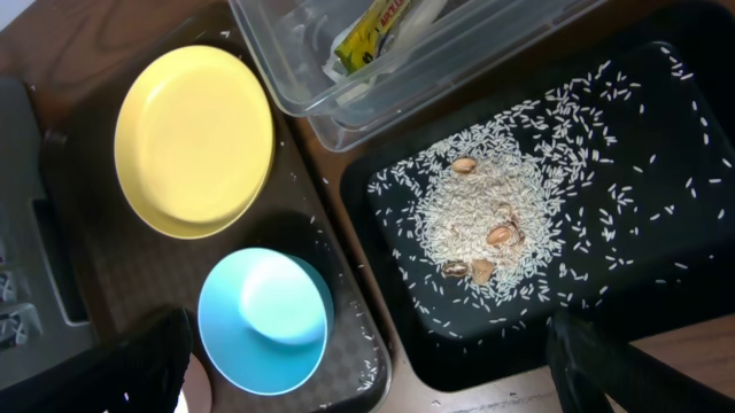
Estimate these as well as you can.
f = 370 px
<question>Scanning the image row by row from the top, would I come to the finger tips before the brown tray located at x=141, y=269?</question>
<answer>no</answer>
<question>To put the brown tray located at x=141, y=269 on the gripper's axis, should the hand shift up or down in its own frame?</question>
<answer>down</answer>
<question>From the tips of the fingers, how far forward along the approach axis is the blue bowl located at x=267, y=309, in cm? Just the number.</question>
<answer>20.4</answer>
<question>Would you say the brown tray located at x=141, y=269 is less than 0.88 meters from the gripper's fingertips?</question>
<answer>yes</answer>
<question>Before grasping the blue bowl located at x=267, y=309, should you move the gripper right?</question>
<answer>no</answer>
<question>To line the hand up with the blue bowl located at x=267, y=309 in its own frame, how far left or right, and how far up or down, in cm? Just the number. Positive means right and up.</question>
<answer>-9.2, -16.2</answer>
